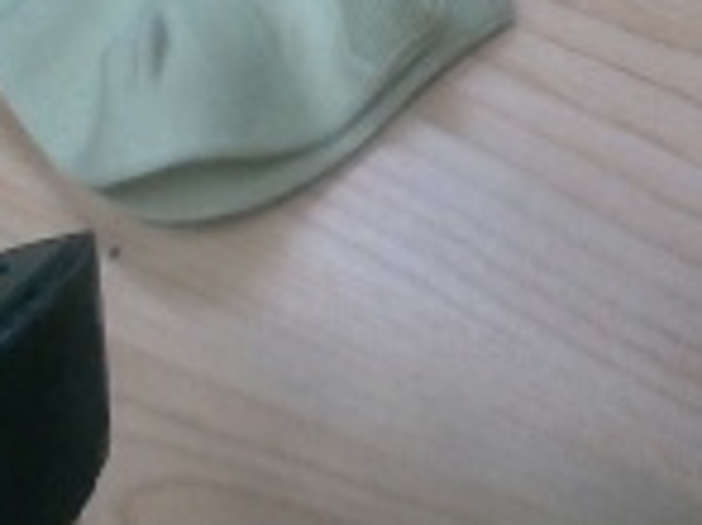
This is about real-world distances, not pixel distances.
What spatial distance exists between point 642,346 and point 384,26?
0.064m

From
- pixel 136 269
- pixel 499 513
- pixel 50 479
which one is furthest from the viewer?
pixel 136 269

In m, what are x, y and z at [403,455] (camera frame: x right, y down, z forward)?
(0.007, 0.025, 0.136)

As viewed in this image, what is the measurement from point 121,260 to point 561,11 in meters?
0.080

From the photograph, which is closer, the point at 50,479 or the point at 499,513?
the point at 50,479

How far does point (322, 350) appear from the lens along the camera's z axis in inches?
5.70

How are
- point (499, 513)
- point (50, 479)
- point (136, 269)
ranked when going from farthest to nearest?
1. point (136, 269)
2. point (499, 513)
3. point (50, 479)

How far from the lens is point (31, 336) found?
83mm

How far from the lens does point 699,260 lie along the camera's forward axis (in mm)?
144

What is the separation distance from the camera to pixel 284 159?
159 mm

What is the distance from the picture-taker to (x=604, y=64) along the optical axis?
16.2 centimetres

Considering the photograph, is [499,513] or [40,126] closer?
[499,513]

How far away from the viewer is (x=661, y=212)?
14.8 cm

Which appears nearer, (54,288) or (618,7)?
(54,288)

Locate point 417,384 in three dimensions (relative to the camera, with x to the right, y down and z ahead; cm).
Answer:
(0.9, 1.6, 14.1)

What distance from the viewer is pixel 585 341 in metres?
0.140

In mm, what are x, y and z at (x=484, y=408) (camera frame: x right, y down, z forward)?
(18, 19, 138)

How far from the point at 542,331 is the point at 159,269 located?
2.21 inches

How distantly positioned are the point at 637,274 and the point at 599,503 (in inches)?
1.31

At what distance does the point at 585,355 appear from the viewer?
139mm

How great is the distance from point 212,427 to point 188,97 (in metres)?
0.048

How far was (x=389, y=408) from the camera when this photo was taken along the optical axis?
0.457ft

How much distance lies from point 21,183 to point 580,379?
0.091 m
